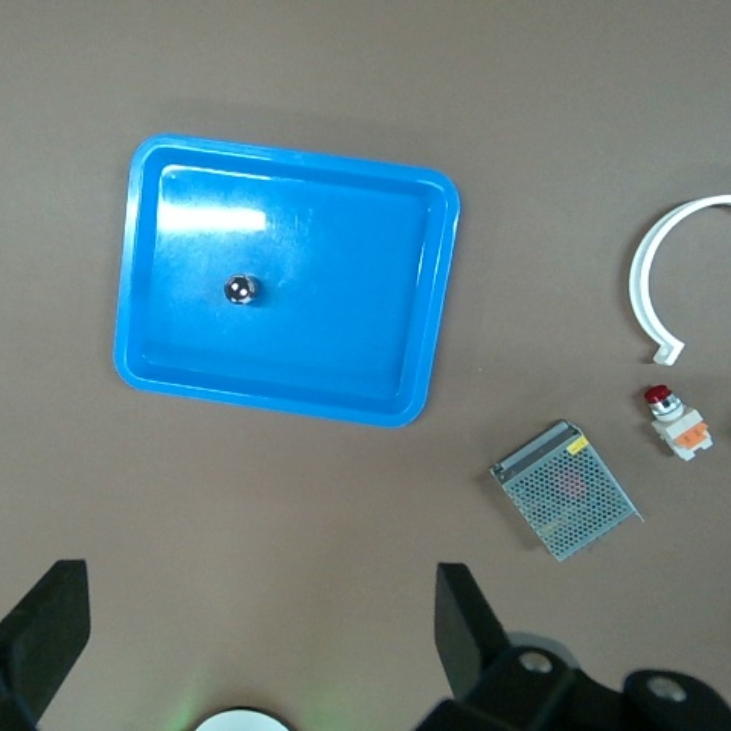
Query: Bucketing x into two bins where bin 0 is the right half, which does the white arc clamp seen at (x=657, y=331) fall in, column 1 or column 0? Answer in JSON.
Result: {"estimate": "column 0"}
Query: Would tapping the white arc clamp from the left move it closer to the middle of the image? Answer in JSON.
Result: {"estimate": "no"}
